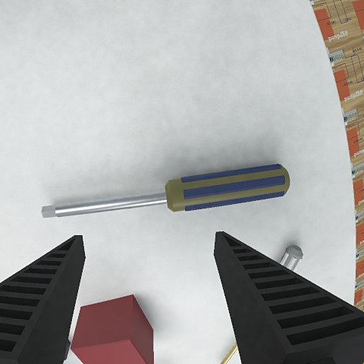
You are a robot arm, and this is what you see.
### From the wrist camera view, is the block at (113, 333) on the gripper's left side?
yes

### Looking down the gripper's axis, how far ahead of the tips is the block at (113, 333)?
approximately 2.2 centimeters

